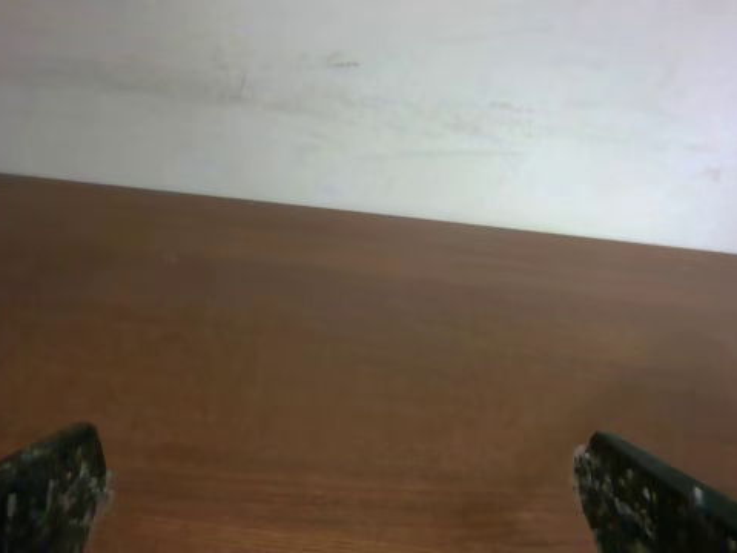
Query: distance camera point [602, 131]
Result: 0.573 m.
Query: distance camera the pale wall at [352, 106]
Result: 0.565 m.
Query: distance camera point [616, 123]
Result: 0.568 m.
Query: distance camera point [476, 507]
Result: 0.280 m.
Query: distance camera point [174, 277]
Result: 0.448 m.
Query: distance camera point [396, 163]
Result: 0.597 m.
